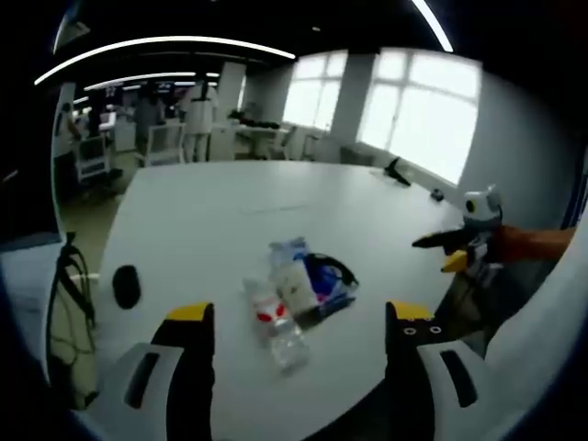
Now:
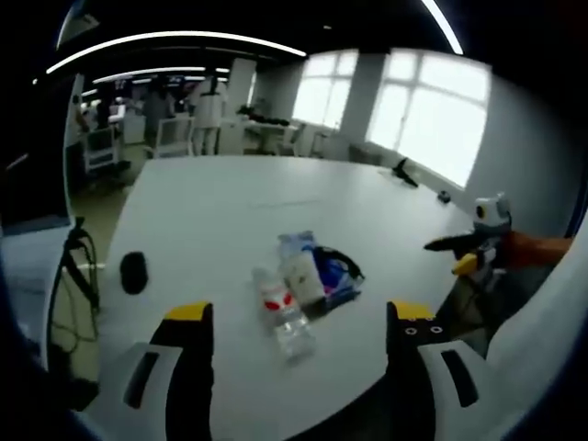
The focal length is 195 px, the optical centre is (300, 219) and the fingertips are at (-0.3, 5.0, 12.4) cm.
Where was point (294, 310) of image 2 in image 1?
[287, 320]
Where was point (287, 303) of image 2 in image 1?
[279, 314]
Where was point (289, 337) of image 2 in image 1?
[283, 348]
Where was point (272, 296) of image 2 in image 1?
[264, 308]
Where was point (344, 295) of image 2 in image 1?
[339, 302]
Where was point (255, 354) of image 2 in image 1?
[250, 365]
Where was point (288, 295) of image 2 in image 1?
[280, 306]
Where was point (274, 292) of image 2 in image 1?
[266, 304]
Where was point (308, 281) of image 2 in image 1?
[300, 291]
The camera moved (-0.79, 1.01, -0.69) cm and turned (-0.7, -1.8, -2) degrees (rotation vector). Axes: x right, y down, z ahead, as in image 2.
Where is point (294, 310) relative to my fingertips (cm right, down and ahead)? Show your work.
In image 1: (287, 320)
Lens distortion: small
Without the rotation = (287, 320) rotated by (0.7, 1.8, 2) degrees = (290, 316)
Parallax in y = 316 - 310 = 6 px, too small to triangulate
Depth by eye ≈ 28.2 cm
Right of the camera ≈ -0.9 cm
Down from the camera ≈ 14.1 cm
Offset = (right, down, depth) - fingertips = (-0.9, 14.1, 28.2) - (-0.3, 5.0, 12.4) = (-0.6, 9.1, 15.8) cm
If I closed now, would that point be between the fingertips? no
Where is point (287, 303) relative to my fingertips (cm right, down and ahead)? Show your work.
In image 1: (279, 314)
Lens distortion: small
Without the rotation = (279, 314) rotated by (0.7, 1.8, 2) degrees = (282, 310)
Parallax in y = 310 - 303 = 7 px, too small to triangulate
Depth by eye ≈ 27.8 cm
Right of the camera ≈ -2.0 cm
Down from the camera ≈ 12.8 cm
Offset = (right, down, depth) - fingertips = (-2.0, 12.8, 27.8) - (-0.3, 5.0, 12.4) = (-1.7, 7.8, 15.4) cm
If I closed now, would that point be between the fingertips? no
